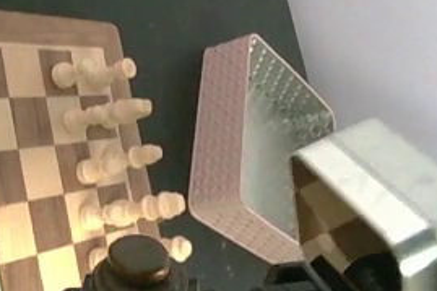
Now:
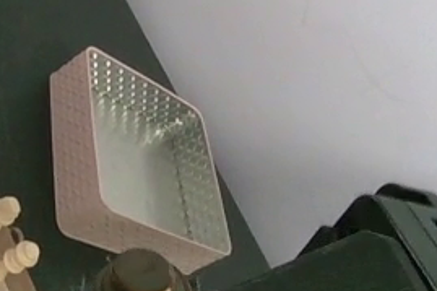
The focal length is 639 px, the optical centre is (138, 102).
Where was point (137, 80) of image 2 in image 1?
[285, 72]
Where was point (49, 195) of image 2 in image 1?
[185, 174]
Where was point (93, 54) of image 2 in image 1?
[253, 40]
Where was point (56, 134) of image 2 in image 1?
[201, 113]
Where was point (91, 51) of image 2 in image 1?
[253, 37]
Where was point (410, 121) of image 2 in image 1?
out of view
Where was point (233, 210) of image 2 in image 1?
hidden
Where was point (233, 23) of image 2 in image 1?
[383, 26]
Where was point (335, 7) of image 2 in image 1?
out of view
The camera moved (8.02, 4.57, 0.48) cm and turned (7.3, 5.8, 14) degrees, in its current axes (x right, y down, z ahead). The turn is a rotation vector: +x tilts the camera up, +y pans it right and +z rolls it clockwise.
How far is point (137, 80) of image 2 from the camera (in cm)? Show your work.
Same point in image 1: (285, 72)
Lens distortion: small
Without the rotation = (285, 72) rotated by (-7.3, -5.8, -14) degrees = (217, 126)
Parallax in x = 217 - 137 = 80 px
Pixels from centre = 217 - 138 = 79 px
Depth = (focal length * move right - pixels from centre * move ahead) / parallax = (639 * 8.02 - 79 * 0.48) / 80 = (5124.78 - 37.92) / 80 = 5086.86 / 80 = 63.6 cm
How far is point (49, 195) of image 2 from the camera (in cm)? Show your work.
Same point in image 1: (185, 174)
Lens distortion: small
Without the rotation = (185, 174) rotated by (-7.3, -5.8, -14) degrees = (147, 251)
Parallax in x = 147 - 49 = 98 px
Pixels from centre = 147 - 138 = 9 px
Depth = (focal length * move right - pixels from centre * move ahead) / parallax = (639 * 8.02 - 9 * 0.48) / 98 = (5124.78 - 4.32) / 98 = 5120.46 / 98 = 52.2 cm
